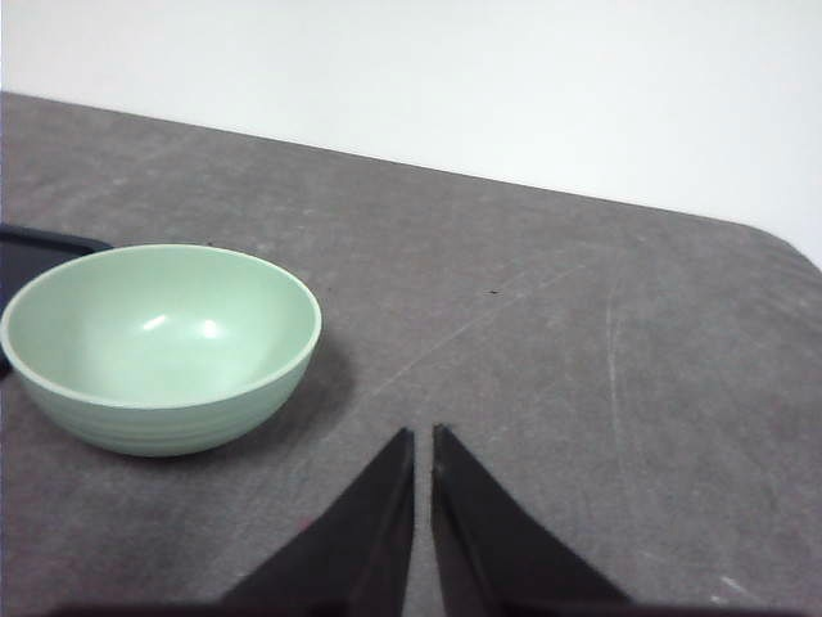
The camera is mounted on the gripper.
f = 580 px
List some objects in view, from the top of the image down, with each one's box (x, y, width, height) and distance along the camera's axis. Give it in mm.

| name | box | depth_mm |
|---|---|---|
| black tray | [0, 224, 112, 154] | 391 |
| light green bowl | [0, 244, 321, 212] | 336 |

